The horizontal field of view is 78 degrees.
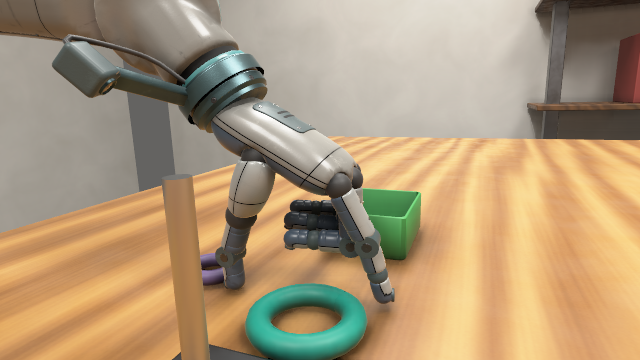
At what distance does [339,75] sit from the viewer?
8.451 ft

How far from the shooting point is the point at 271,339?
215mm

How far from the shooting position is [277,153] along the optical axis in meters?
0.247

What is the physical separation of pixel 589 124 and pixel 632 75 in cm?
40.6

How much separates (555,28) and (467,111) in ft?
2.000

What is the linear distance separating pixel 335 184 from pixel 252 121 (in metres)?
0.068

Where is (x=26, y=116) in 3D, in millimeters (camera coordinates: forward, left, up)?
(2537, 1895, 410)

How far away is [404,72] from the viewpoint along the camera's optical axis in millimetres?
2421

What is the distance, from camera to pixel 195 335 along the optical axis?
0.139 metres

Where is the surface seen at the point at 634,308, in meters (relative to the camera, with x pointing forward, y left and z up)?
(0.261, -0.209, -0.085)

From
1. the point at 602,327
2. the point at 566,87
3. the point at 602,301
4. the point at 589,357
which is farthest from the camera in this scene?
the point at 566,87

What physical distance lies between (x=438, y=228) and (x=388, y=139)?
2.875ft

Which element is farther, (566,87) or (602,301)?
(566,87)

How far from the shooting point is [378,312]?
0.867 ft

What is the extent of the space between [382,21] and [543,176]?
1.991 m

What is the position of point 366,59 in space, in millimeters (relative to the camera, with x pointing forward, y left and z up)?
(2490, -295, 764)

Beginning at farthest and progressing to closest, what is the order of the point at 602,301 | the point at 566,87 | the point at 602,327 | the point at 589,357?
1. the point at 566,87
2. the point at 602,301
3. the point at 602,327
4. the point at 589,357

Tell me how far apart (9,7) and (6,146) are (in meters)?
2.754

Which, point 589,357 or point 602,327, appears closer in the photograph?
point 589,357

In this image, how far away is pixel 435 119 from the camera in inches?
94.87

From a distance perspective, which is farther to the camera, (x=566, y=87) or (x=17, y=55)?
(x=17, y=55)

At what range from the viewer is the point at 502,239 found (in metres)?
0.388

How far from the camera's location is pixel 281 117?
0.263 metres
